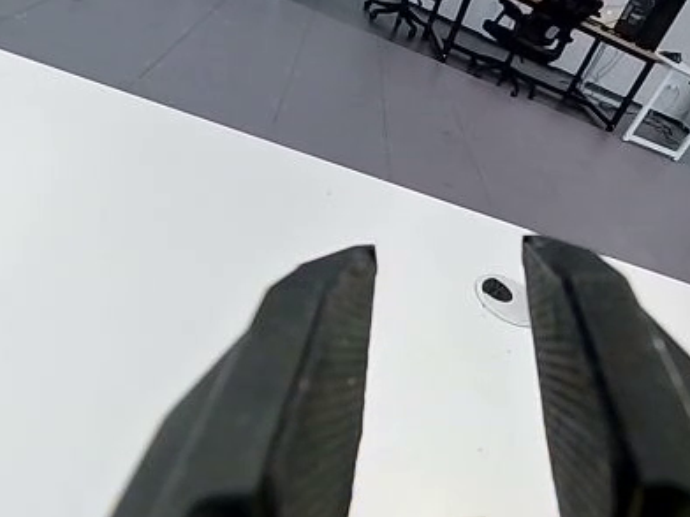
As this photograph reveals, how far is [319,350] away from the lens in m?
0.066

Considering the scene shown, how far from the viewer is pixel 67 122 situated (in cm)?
41.8

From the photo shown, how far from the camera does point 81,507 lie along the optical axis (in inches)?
8.69

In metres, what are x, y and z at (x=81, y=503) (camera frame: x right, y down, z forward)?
(-0.097, 0.091, 0.222)

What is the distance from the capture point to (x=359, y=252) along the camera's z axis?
85mm

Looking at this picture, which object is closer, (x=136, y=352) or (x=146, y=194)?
(x=136, y=352)

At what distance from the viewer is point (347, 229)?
1.428 ft

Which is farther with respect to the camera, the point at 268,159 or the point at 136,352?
the point at 268,159

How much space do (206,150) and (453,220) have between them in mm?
230

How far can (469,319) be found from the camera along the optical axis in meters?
0.392

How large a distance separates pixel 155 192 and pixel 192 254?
6.5cm

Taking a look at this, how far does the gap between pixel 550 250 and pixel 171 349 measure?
24.6 centimetres

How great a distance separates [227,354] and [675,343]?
0.181ft

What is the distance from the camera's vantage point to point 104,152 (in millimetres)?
406

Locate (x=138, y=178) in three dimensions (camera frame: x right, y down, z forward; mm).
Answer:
(-142, -57, 395)

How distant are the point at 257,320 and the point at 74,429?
209 millimetres

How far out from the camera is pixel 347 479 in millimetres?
76

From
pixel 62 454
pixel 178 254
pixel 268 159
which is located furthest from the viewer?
pixel 268 159

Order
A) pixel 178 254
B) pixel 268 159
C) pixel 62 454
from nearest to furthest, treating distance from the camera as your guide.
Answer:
pixel 62 454
pixel 178 254
pixel 268 159

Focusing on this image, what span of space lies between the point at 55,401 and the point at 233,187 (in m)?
0.213

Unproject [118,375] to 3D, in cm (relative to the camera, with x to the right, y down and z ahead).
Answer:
(-10.3, 5.4, 27.0)

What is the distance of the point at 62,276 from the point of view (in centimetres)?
30.6

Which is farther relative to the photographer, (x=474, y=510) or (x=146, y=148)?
(x=146, y=148)
